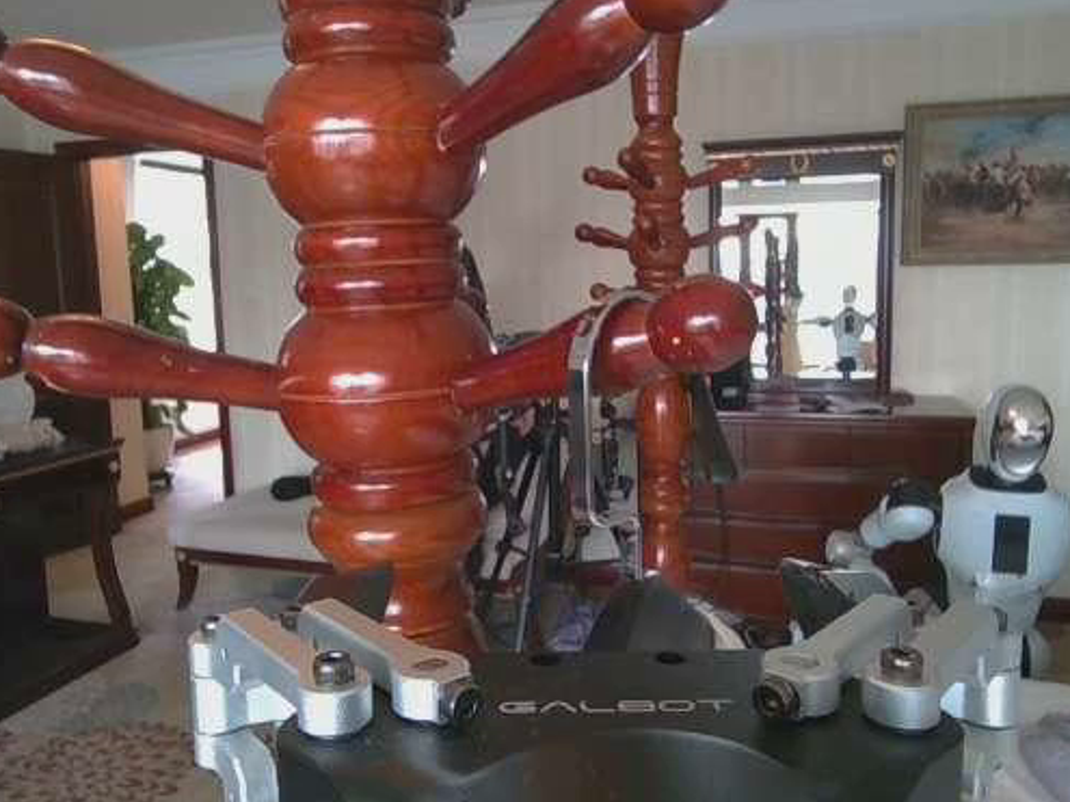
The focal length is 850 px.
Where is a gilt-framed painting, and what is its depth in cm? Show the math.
Position in the image: (1012, 178)
Edges: (1026, 100), (1026, 262)
Span in the image = 262 - 100 = 162 px
True span ~ 59.3 cm
Depth = focal length * true span / span in the image = 850 * 59.3 / 162 = 311.1 cm
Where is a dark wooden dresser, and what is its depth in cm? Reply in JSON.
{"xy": [816, 470], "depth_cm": 304.0}
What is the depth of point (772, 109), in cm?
337.1
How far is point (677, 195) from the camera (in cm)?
120.3
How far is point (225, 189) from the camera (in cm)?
406.1
